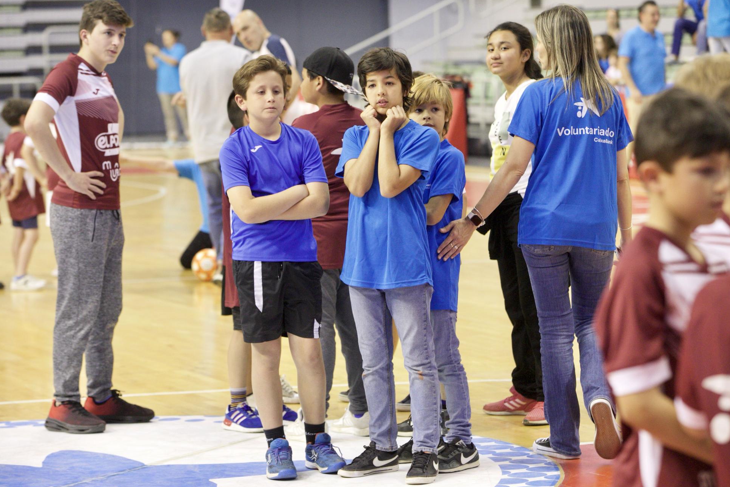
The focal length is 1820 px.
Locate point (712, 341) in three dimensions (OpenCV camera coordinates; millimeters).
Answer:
(524, 148, 2752)

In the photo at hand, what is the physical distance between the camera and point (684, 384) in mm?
2912

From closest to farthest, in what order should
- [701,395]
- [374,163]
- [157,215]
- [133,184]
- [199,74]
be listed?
[701,395] < [374,163] < [199,74] < [157,215] < [133,184]

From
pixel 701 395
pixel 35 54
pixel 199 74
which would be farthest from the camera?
pixel 35 54

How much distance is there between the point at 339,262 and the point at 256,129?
3.22 feet

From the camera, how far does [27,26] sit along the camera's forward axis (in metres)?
42.3

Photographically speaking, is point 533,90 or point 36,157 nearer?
point 533,90

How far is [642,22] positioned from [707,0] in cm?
133

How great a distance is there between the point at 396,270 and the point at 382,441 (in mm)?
760

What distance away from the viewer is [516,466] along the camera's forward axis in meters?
7.00

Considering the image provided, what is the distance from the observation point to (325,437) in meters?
7.09

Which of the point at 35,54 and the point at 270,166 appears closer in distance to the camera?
the point at 270,166

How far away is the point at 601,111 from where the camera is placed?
22.2 feet

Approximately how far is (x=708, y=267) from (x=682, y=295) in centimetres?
11

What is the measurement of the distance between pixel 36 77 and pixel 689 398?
129ft

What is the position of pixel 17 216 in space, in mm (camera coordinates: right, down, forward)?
(-2869, -219, 15064)

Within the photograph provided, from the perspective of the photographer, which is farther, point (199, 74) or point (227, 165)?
point (199, 74)

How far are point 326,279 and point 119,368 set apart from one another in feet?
8.99

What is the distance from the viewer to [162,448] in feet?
24.8

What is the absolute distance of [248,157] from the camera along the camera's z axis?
687 cm

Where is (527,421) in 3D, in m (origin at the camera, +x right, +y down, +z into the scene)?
(0.73, 0.80, 8.16)

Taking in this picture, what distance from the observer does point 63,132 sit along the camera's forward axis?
8017mm

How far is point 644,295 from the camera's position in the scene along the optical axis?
3021mm
